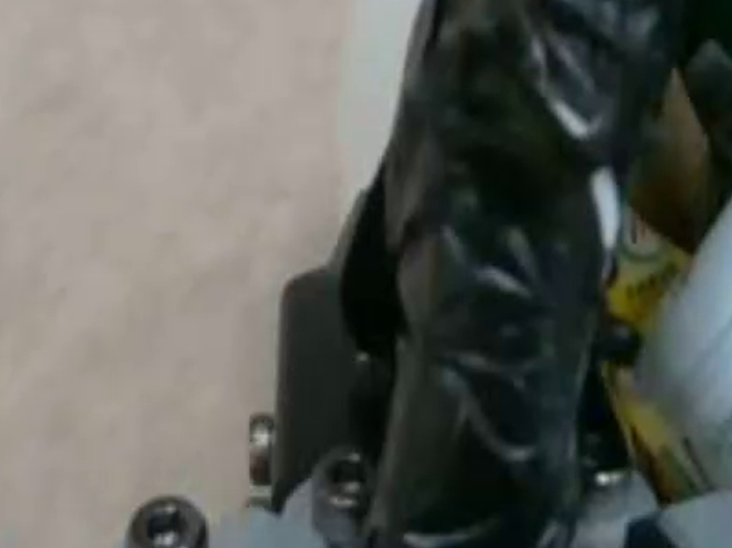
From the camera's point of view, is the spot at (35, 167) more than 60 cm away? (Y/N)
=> N
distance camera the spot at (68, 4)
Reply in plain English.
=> Approximately 52.3 cm.
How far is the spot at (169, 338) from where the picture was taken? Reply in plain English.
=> Roughly 44.9 cm from the viewpoint.
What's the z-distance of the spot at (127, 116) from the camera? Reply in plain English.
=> Its depth is about 49.4 cm.
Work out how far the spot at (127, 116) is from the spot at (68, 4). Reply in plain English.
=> It comes to 7.6 cm.
